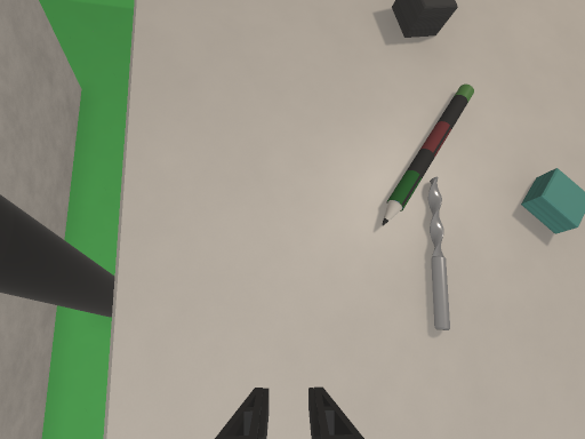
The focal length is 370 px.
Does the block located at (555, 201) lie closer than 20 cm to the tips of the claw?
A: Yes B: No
B
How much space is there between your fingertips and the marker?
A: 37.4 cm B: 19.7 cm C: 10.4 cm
B
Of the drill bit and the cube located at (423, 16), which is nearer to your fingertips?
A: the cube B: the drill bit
B
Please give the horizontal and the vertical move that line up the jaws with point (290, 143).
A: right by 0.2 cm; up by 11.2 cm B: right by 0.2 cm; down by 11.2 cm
A
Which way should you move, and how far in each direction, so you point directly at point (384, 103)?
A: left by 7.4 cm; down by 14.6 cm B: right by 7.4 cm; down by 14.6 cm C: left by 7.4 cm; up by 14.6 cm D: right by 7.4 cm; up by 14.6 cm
D
